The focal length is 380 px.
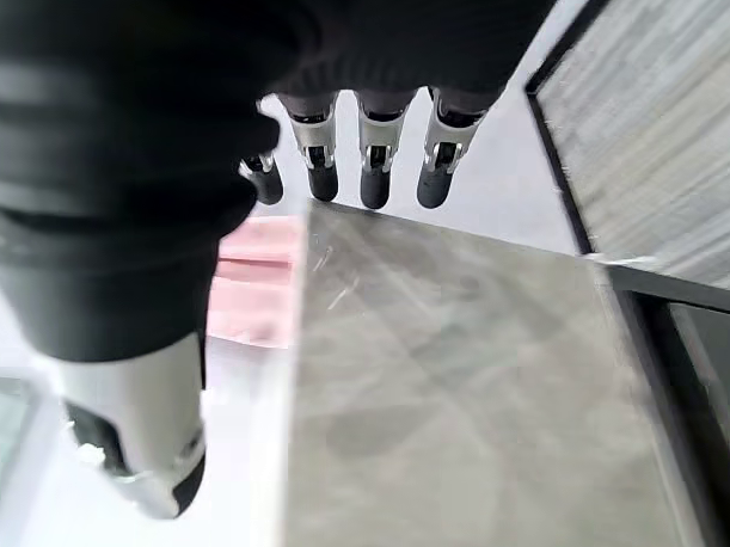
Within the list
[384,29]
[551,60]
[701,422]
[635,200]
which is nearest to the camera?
[384,29]

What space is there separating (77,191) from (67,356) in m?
0.04

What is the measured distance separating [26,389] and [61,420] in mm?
70

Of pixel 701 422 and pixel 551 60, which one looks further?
pixel 551 60

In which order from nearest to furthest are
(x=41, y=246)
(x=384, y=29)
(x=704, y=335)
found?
(x=41, y=246)
(x=384, y=29)
(x=704, y=335)

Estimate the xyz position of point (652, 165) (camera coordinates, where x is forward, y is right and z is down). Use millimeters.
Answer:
(907, 656, -245)

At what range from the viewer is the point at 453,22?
0.300 ft

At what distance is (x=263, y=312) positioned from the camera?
0.60m

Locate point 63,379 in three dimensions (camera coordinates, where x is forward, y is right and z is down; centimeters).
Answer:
(8.2, -6.9, 2.4)

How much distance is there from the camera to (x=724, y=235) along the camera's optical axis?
29.55 inches

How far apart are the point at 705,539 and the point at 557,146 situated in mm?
1150

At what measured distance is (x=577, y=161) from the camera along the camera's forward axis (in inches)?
42.92

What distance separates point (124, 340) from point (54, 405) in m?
0.61

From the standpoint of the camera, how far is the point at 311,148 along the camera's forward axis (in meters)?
0.19

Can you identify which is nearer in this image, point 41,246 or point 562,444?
point 41,246

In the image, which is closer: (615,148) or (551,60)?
(615,148)

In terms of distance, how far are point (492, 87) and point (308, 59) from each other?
2.49 inches

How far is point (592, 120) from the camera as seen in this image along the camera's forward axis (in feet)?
3.50

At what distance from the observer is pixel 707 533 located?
0.20 meters

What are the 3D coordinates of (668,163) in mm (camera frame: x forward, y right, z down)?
(875, 667, -242)

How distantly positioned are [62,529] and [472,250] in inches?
24.04

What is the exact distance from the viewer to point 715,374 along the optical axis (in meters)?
0.25

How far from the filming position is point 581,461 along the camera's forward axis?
19.2 centimetres
